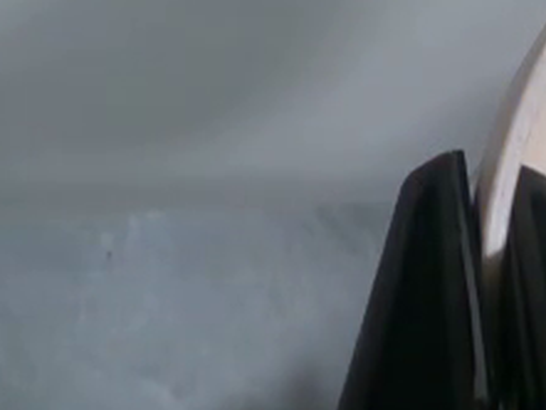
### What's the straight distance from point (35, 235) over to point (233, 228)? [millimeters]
Somewhere around 164mm.

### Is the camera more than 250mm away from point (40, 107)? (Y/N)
Y.

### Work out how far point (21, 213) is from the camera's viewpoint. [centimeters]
Close to 70.5cm.

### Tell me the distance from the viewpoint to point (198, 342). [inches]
It's roughly 28.9in from the lens.

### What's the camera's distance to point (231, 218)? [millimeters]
741mm, roughly.

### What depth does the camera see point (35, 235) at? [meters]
0.725m from the camera.

